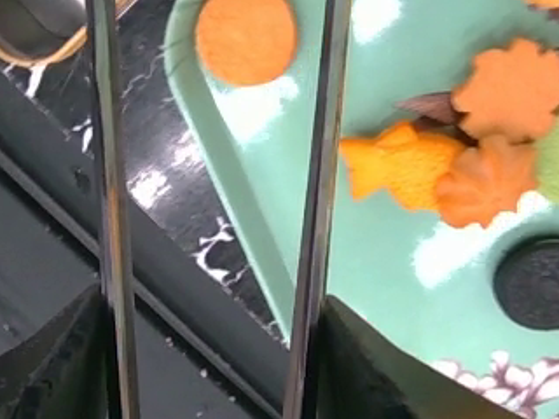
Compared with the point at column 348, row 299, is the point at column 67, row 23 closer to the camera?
Yes
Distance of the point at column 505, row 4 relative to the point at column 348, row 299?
Around 15.0 cm
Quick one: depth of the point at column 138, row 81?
Around 30.1 cm
